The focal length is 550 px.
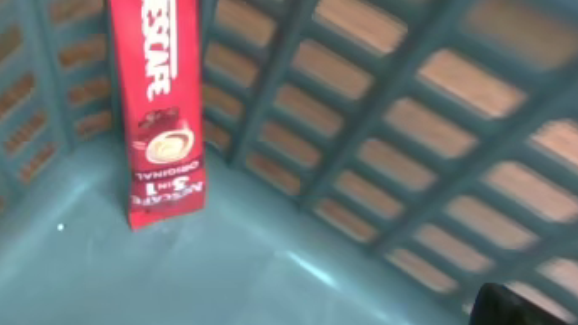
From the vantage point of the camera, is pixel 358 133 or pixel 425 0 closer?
pixel 425 0

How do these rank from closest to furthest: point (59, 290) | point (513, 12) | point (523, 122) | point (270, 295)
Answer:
point (513, 12) → point (523, 122) → point (59, 290) → point (270, 295)

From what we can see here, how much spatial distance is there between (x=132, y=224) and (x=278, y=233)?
66 mm

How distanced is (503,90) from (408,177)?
0.052 metres

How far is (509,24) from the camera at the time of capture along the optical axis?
0.139 metres

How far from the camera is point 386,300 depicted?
0.830 feet

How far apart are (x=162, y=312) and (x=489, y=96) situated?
15.4cm

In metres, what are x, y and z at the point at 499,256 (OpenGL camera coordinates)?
(0.070, -0.032, -0.204)

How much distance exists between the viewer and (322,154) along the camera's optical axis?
212 millimetres

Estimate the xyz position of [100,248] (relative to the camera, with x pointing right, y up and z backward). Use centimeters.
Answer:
(-8.4, -3.9, -23.7)

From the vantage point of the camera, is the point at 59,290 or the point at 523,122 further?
the point at 59,290

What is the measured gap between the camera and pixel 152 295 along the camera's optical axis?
23.5 cm

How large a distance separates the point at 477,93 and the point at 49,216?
17.9 centimetres

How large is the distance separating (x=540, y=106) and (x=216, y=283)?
0.148 meters

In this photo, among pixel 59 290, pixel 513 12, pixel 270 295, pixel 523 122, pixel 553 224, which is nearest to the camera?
pixel 513 12

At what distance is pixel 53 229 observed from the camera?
23.3 cm

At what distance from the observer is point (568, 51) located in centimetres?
14.0

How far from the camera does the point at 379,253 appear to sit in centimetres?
23.8

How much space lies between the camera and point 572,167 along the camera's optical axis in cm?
16.3

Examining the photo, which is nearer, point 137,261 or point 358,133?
point 358,133

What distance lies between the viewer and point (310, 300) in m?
0.251

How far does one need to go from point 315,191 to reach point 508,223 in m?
0.071

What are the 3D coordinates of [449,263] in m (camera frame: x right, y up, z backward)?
(0.058, -0.037, -0.221)
